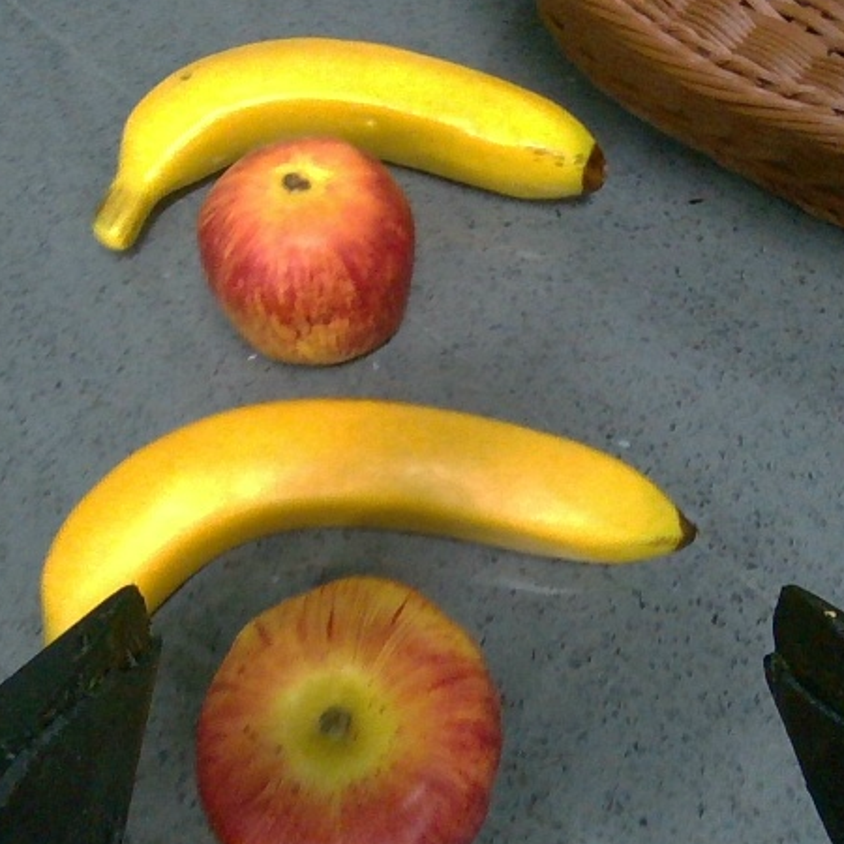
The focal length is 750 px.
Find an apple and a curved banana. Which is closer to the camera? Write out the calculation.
Apple: pixel (349, 721), depth ≈ 15.6 cm
Curved banana: pixel (254, 471), depth ≈ 21.4 cm
Depths: 15.6 < 21.4
Closer to the camera: apple
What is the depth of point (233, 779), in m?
0.15
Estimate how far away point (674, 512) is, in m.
0.22
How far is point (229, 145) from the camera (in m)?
0.29
